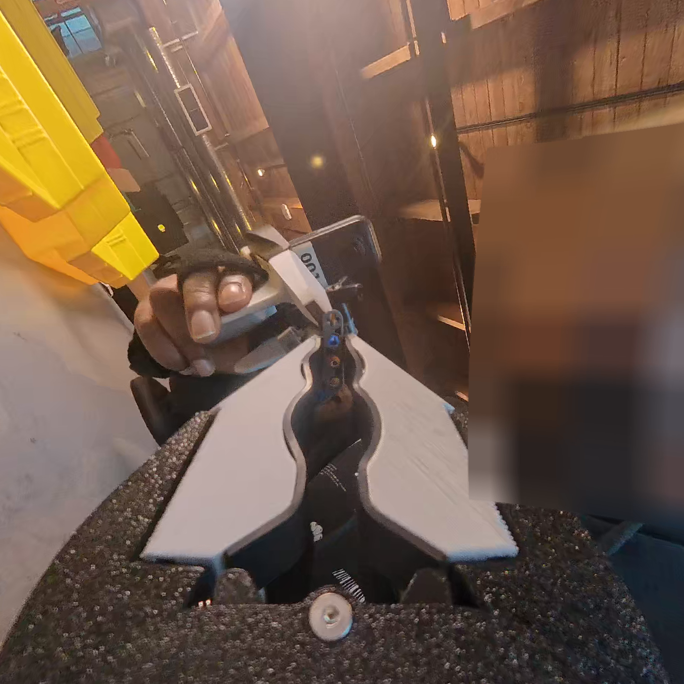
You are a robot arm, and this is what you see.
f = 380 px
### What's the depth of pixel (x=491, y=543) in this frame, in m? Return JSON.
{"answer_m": 0.06}

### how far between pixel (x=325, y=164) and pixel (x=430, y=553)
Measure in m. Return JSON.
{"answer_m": 4.32}

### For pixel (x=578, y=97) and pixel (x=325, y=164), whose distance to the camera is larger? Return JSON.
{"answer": "pixel (x=325, y=164)"}

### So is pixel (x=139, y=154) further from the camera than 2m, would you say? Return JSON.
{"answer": true}

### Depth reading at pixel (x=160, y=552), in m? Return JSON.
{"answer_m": 0.06}

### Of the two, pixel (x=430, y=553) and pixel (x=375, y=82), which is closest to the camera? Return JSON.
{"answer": "pixel (x=430, y=553)"}

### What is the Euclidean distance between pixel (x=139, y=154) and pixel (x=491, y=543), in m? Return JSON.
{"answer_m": 5.22}

